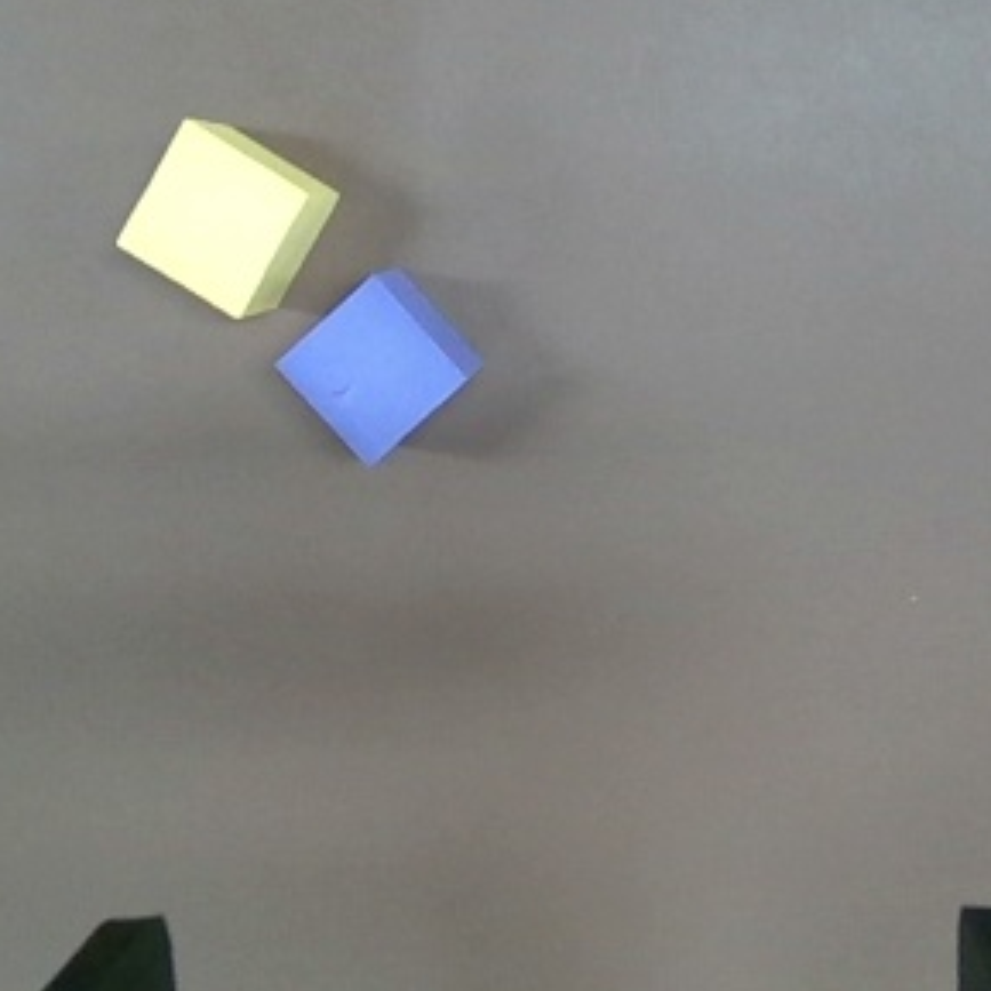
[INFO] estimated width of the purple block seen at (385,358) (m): 0.067
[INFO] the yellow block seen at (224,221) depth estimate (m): 0.556
